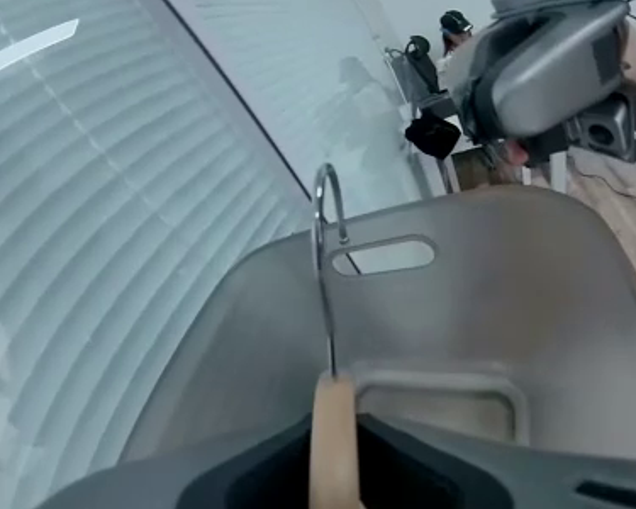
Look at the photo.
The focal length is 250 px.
1. distance camera pixel [206, 97]
A: 165 millimeters B: 414 millimeters C: 261 millimeters
C: 261 millimeters
2. Now find how far pixel [256, 121] is from pixel [239, 106]. Use mm. A rough figure will do.
27 millimeters.
3. How far does pixel [129, 260] lie from the point of view of this shot?
A: 180 millimeters B: 128 millimeters C: 253 millimeters
A: 180 millimeters
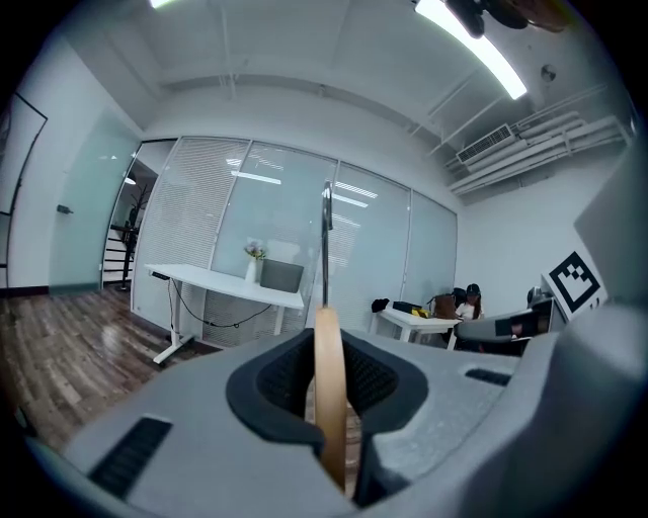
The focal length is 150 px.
4. distance camera pixel [207, 321]
A: 624 millimeters B: 1292 millimeters C: 302 millimeters
B: 1292 millimeters
5. Now find how far pixel [270, 232] is from pixel [221, 176].
A: 1574 millimeters B: 2774 millimeters C: 4891 millimeters D: 893 millimeters
D: 893 millimeters
6. How far does pixel [425, 266] lie from the point of view of this shot?
A: 3304 millimeters B: 1948 millimeters C: 9501 millimeters D: 5602 millimeters
B: 1948 millimeters
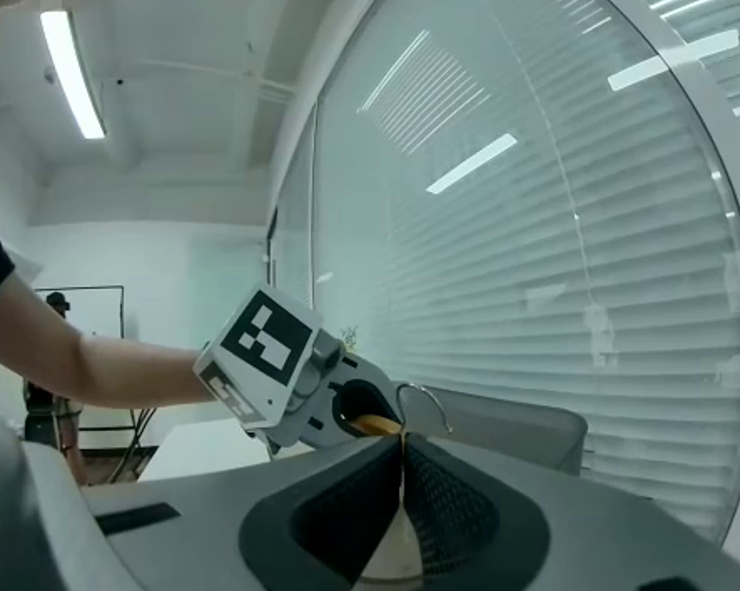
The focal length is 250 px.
7. distance camera pixel [471, 212]
A: 209 millimeters B: 343 millimeters
B: 343 millimeters
8. Now find how far pixel [326, 408] is from pixel [486, 359].
A: 108 millimeters B: 50 millimeters C: 234 millimeters D: 23 millimeters
C: 234 millimeters
9. How far does pixel [326, 408] lie from the point of view of this shot?
A: 128 millimeters B: 192 millimeters C: 85 millimeters D: 288 millimeters
B: 192 millimeters
